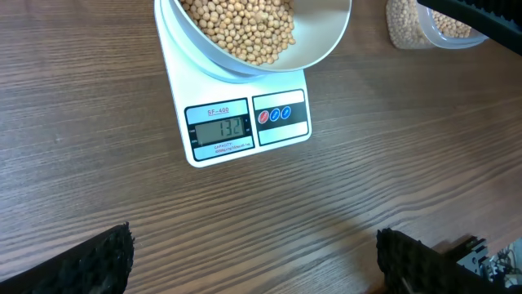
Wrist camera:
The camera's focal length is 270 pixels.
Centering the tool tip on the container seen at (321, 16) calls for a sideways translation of 60 millimeters to the right.
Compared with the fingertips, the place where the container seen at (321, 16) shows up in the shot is higher.
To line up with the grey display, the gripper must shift left.
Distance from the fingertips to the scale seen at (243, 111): 202 millimeters.
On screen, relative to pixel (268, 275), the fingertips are higher.
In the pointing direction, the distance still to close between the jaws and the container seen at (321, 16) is 221 millimeters.
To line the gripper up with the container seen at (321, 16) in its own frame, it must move 74 millimeters up.
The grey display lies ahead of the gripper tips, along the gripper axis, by 182 millimeters.
